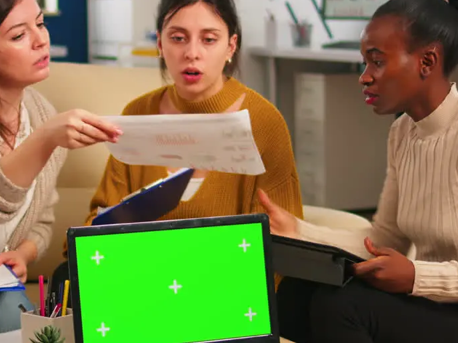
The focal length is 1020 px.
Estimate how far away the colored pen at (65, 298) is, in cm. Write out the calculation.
Edge pixels: (67, 280), (63, 316)
Actual size parallel to the image plane ≈ 5.6 cm
Size in the image = √((67 - 63)² + (316 - 280)²) = 36 px
Depth = focal length × actual size / size in the image = 1020 × 5.6 / 36 = 158.7 cm
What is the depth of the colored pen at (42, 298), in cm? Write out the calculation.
Edge pixels: (42, 275), (42, 316)
Actual size parallel to the image plane ≈ 6.2 cm
Size in the image = 316 - 275 = 41 px
Depth = focal length × actual size / size in the image = 1020 × 6.2 / 41 = 154.2 cm
